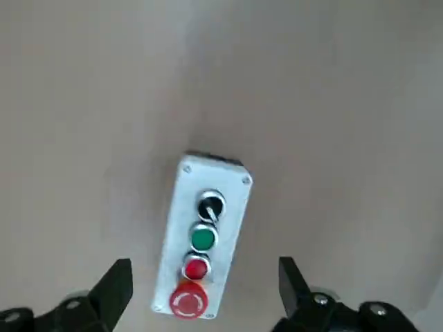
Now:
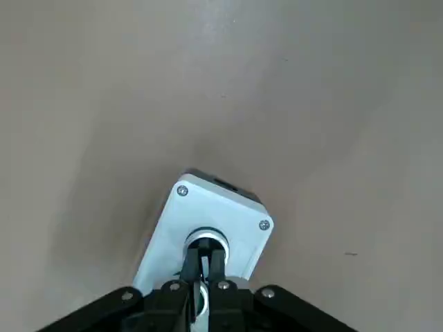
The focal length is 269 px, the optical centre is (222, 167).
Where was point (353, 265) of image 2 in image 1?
[319, 198]
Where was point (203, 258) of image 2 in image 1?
[207, 208]
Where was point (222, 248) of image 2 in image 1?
[221, 201]
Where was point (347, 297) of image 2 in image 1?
[318, 221]
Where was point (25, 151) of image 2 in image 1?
[63, 160]
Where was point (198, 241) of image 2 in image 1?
[203, 200]
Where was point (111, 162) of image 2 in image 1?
[129, 156]
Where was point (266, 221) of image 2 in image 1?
[247, 178]
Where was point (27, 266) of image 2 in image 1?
[84, 242]
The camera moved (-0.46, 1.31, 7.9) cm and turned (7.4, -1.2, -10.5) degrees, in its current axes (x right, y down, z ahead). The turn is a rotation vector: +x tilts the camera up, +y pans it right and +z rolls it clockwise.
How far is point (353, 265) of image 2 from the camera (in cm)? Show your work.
Match in image 1: (319, 198)
Lens distortion: small
With the camera's turn undone = (319, 198) rotated by (-7.4, 1.2, 10.5) degrees = (317, 253)
Disparity in x = 317 - 353 = -36 px
Pixels from centre = 317 - 222 = 95 px
Depth = (focal length · move right - pixels from centre · move ahead) / disparity = (269 · (-0.46) - 95 · 7.9) / (-36) = (-123.74 - 750.5) / (-36) = -874.24 / (-36) = 24.3 cm
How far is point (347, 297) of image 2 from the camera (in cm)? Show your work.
Match in image 1: (318, 221)
Lens distortion: small
With the camera's turn undone = (318, 221) rotated by (-7.4, 1.2, 10.5) degrees = (313, 277)
Disparity in x = 313 - 347 = -34 px
Pixels from centre = 313 - 222 = 91 px
Depth = (focal length · move right - pixels from centre · move ahead) / disparity = (269 · (-0.46) - 91 · 7.9) / (-34) = (-123.74 - 718.9) / (-34) = -842.64 / (-34) = 24.8 cm
